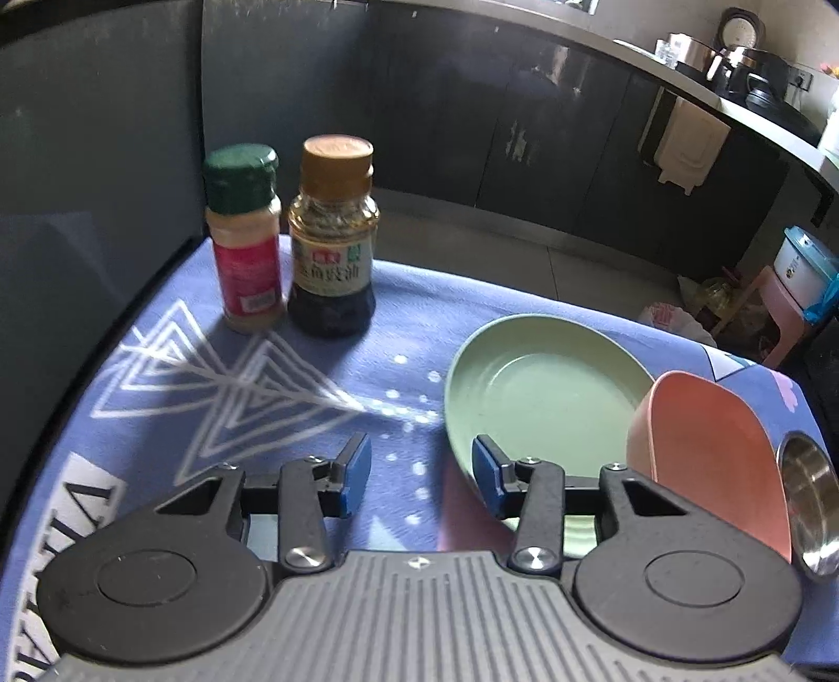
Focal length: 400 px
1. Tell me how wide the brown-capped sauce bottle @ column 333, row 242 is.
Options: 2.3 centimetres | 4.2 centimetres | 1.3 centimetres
4.2 centimetres
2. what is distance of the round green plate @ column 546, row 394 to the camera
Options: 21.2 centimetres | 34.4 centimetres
21.2 centimetres
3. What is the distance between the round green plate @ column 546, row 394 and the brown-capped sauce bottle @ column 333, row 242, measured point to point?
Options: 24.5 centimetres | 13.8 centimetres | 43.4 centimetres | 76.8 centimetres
13.8 centimetres
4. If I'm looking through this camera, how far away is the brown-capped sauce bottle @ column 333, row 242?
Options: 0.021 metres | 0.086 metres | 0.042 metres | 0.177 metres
0.177 metres
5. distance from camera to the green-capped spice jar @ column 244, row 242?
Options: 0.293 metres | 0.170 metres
0.170 metres
